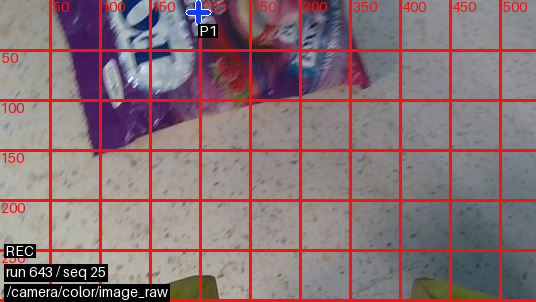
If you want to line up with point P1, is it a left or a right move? My answer: left.
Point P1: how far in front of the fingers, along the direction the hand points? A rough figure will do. I'd say 15 cm.
